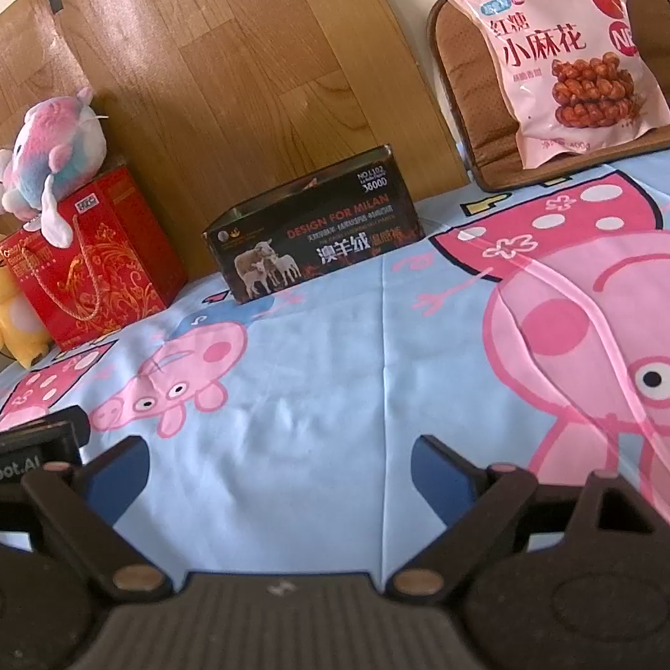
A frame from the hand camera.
With pixel x increasing to the right, is the snack bag located at 564,50's x-coordinate minus the image centre's x negative or positive? positive
From the camera's own point of view, is the snack bag located at 564,50 toward its left or right? right
